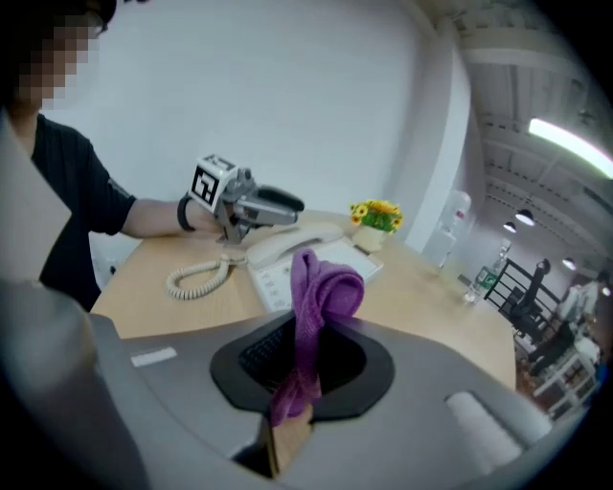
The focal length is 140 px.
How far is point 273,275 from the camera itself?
224mm

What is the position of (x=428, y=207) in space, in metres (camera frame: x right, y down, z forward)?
(0.951, -0.270, 0.924)

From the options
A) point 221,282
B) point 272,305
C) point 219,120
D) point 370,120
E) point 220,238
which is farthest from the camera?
point 370,120

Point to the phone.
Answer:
(316, 258)

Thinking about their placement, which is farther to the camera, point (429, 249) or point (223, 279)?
point (429, 249)

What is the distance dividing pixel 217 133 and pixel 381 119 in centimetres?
96.4

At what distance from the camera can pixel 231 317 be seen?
0.168 metres

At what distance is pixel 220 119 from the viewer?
46.3 centimetres

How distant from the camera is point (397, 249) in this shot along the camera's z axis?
547 mm

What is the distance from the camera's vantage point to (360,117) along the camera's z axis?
2.202 feet

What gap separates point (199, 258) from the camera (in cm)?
24.6

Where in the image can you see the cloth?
(321, 287)

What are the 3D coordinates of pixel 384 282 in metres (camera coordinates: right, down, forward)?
(0.194, 0.104, 0.331)

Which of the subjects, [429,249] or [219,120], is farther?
[429,249]

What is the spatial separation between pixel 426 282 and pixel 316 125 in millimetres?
840

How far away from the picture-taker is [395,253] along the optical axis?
51.1 centimetres

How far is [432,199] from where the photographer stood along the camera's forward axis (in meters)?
0.906

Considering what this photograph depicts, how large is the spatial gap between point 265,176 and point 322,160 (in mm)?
322

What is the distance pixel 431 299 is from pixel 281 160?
81.0 cm
